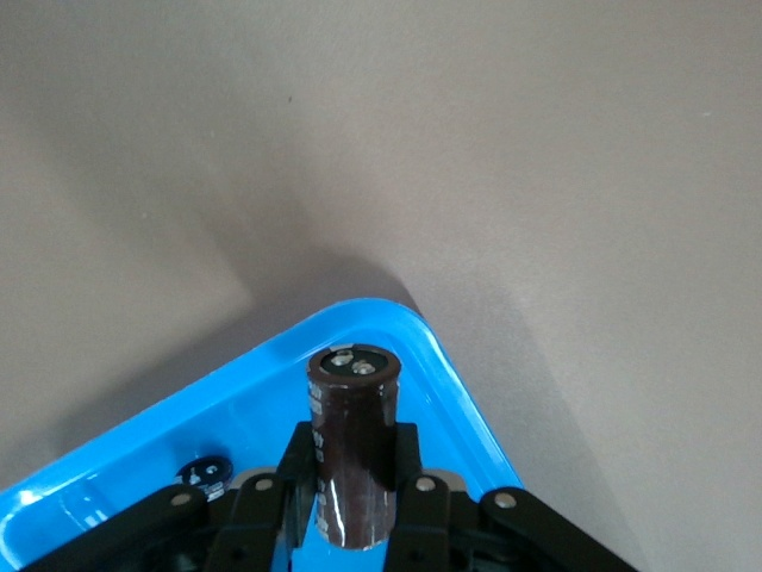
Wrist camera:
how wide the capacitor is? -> About 0.025 m across.
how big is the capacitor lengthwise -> Around 0.067 m long.
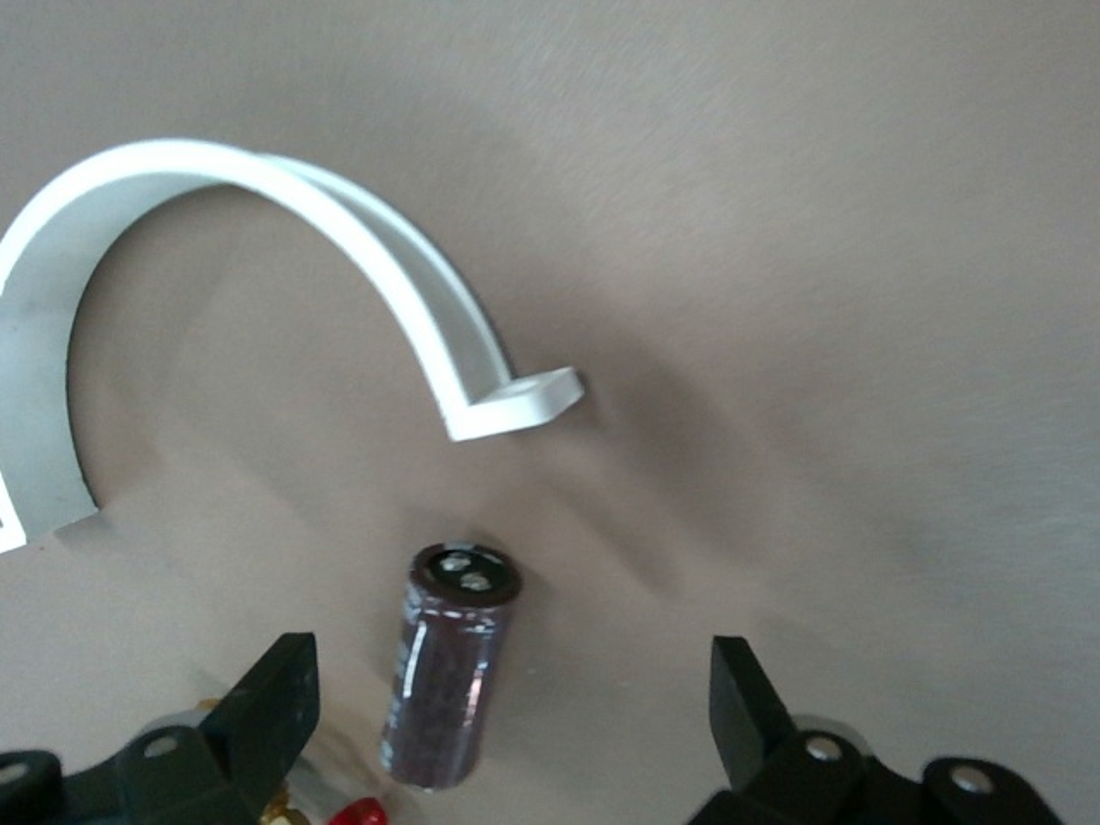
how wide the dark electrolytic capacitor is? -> About 0.025 m across.
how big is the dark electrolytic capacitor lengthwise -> Around 0.067 m long.
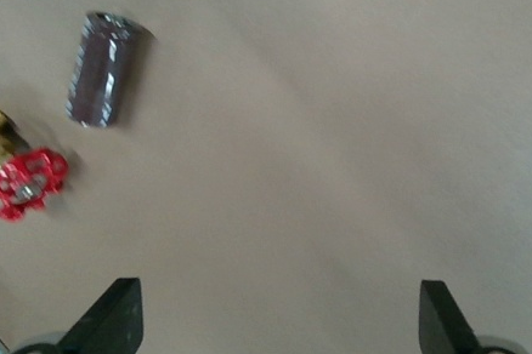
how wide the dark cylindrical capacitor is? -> About 0.028 m across.
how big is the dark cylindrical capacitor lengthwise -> Around 0.066 m long.
